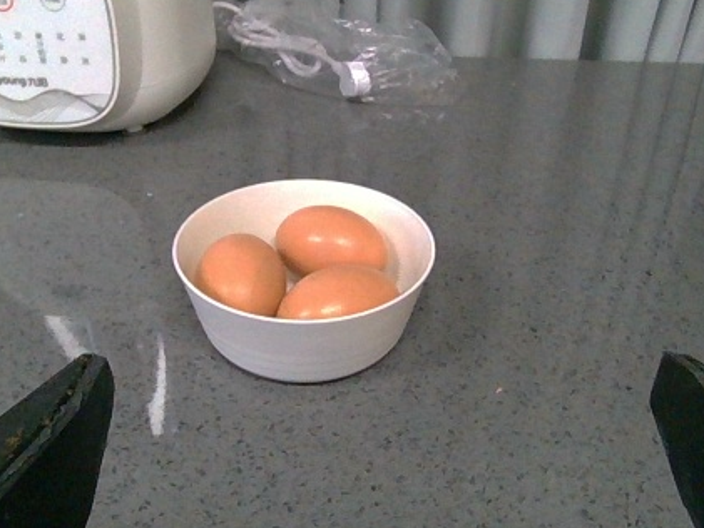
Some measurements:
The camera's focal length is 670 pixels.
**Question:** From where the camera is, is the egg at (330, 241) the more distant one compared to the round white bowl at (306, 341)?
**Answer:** Yep

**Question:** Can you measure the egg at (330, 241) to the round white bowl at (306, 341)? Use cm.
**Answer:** 7.1 cm

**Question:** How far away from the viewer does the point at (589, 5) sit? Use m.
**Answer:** 0.705 m

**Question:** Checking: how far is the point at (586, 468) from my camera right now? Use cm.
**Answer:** 26.2 cm

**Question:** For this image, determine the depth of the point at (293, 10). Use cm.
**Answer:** 64.5 cm

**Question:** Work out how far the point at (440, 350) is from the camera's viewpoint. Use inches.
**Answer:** 12.3 in

